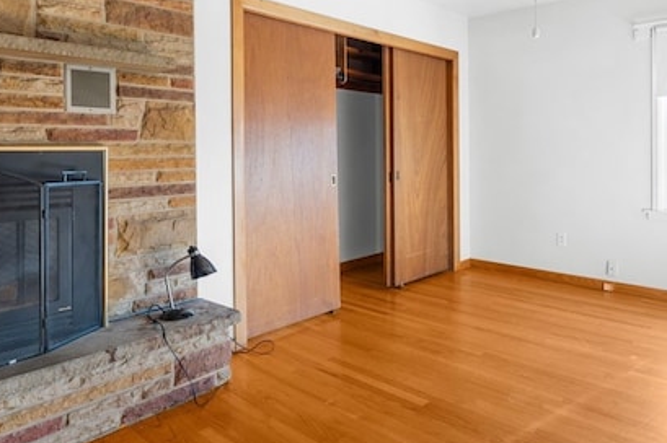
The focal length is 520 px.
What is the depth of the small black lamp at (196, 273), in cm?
252.1
